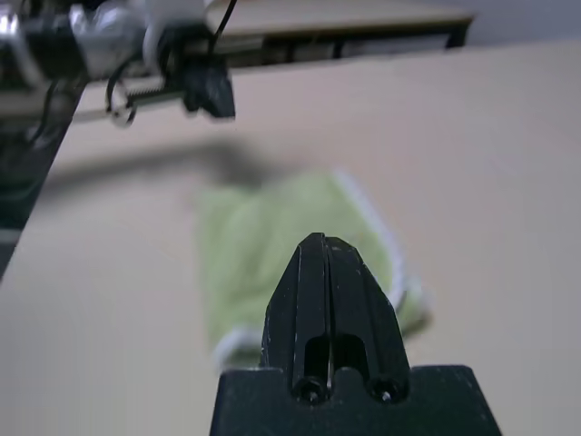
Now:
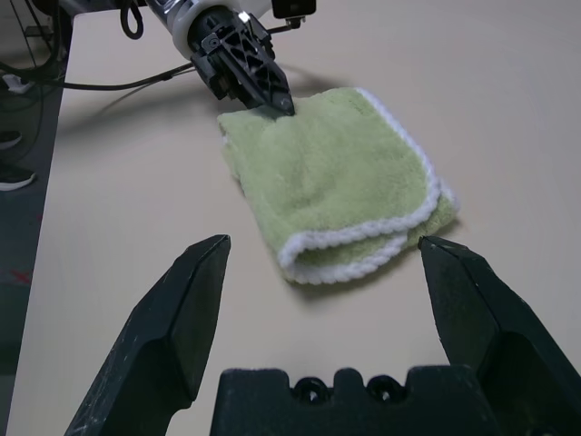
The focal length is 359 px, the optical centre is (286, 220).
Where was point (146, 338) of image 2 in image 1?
on the gripper
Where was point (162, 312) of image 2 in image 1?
on the gripper
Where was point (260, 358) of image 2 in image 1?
out of view
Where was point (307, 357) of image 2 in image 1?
out of view
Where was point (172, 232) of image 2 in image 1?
[143, 311]
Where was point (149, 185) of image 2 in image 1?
[128, 259]
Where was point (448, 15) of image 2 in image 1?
[437, 100]
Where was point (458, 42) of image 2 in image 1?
[446, 125]
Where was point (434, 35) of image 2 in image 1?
[423, 118]
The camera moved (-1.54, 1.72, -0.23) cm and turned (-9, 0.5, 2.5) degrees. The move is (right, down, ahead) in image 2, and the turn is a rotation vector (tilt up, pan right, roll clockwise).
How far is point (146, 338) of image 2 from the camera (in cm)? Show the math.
Match in image 1: it moves with the camera, so can't triangulate
Estimated depth: about 7.4 cm
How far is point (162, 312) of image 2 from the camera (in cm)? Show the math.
Match in image 1: it moves with the camera, so can't triangulate
Estimated depth: about 8.0 cm
